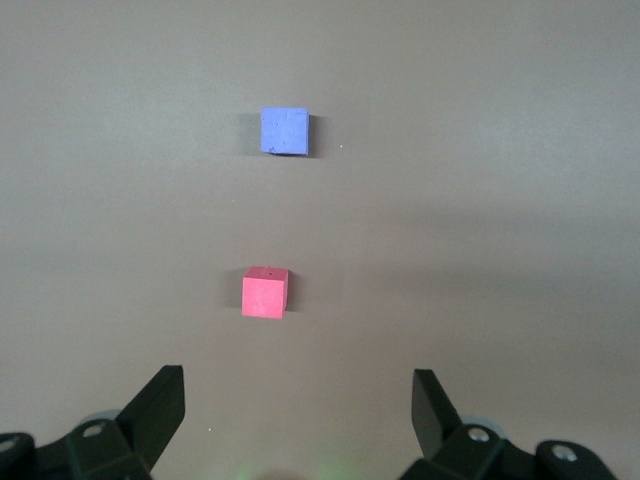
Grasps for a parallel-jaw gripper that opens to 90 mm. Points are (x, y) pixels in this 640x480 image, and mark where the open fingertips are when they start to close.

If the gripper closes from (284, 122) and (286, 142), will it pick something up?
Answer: No

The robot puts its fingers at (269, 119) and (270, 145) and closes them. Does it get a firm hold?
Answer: No

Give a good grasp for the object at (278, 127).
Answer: [[258, 132], [316, 133]]

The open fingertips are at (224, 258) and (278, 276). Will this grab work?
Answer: No

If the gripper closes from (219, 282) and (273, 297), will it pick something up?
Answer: No

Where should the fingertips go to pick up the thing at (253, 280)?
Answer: [[240, 288], [292, 293]]

